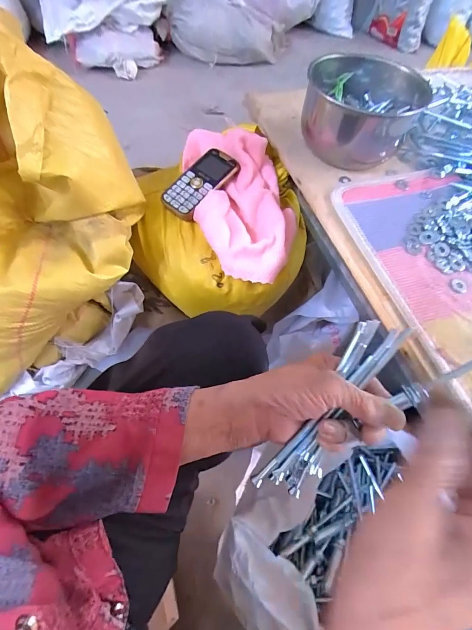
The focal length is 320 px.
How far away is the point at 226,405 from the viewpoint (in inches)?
10.66

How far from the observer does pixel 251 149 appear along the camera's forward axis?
487 millimetres

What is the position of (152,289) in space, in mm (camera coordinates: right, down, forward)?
(-138, -42, 535)

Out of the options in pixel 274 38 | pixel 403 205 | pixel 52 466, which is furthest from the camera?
pixel 274 38

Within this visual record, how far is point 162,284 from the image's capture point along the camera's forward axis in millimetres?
501

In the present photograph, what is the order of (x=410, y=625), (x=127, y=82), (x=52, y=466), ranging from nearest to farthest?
(x=410, y=625)
(x=52, y=466)
(x=127, y=82)

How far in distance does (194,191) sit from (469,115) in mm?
525

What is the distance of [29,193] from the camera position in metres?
0.44

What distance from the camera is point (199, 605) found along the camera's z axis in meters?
0.62

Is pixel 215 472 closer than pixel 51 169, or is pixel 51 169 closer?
pixel 51 169

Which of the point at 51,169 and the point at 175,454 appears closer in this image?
the point at 175,454

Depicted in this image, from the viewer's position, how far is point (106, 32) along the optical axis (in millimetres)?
1403

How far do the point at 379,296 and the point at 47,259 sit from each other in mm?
417

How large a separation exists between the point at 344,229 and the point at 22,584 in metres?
0.44

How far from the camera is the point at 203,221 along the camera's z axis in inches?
18.68

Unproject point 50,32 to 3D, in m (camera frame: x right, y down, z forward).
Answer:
(-0.752, -1.143, 1.307)

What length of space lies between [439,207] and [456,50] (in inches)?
42.99

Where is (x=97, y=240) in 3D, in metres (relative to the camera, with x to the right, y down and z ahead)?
(-0.181, -0.097, 0.421)

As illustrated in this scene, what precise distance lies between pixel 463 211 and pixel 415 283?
155 mm

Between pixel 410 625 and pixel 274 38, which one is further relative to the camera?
pixel 274 38

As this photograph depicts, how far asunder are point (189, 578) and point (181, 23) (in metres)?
1.92

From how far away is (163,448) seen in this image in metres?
0.27

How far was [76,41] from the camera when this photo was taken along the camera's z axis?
128.3cm
